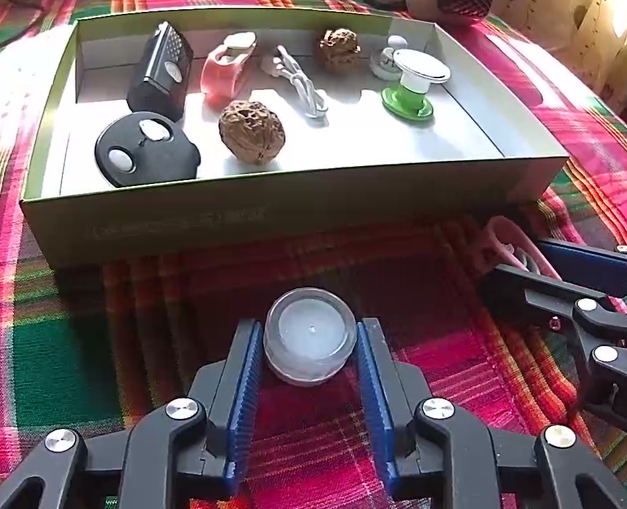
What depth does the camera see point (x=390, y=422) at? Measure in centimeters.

7.9 cm

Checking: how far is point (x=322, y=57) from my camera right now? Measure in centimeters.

22.6 cm

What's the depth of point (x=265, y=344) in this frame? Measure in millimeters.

116 mm

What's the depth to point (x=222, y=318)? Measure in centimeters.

13.3 cm

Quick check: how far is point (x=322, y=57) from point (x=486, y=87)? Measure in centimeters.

10.4 cm

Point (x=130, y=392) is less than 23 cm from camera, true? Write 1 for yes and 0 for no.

1

